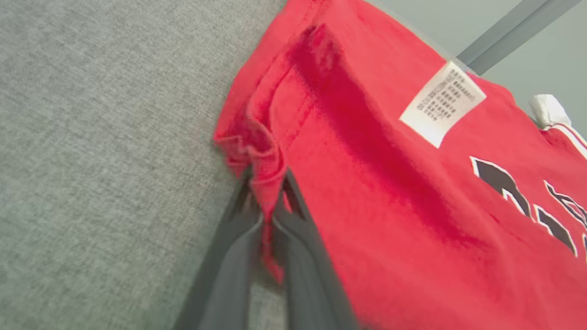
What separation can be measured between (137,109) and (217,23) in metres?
0.066

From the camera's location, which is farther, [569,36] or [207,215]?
[569,36]

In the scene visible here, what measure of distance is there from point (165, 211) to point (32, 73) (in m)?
0.061

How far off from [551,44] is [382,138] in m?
0.653

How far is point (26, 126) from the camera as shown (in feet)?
0.271

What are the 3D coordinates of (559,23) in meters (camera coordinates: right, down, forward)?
(0.455, -0.242, 0.572)

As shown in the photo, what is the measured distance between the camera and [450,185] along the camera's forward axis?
0.497ft

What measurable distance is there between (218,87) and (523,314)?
16.2 centimetres

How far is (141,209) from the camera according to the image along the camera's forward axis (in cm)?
9.0

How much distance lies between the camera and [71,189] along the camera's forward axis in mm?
82

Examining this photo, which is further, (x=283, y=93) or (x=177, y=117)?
(x=283, y=93)

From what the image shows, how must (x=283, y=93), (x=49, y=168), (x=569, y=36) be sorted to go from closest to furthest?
(x=49, y=168) → (x=283, y=93) → (x=569, y=36)

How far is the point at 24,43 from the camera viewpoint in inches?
3.66

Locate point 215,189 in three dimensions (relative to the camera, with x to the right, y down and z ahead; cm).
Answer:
(-2.6, 0.8, 10.6)

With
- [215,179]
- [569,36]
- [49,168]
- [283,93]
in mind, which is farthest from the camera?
[569,36]

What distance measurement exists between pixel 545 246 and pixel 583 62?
62.4cm

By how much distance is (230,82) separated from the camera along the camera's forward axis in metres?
0.132

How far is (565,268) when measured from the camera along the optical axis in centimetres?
18.3

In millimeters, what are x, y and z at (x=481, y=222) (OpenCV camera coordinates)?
(82, 25, 151)

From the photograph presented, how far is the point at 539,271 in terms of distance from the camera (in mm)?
173

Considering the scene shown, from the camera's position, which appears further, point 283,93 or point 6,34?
point 283,93

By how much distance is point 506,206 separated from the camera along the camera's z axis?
18.4cm

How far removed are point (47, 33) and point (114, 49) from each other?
22mm
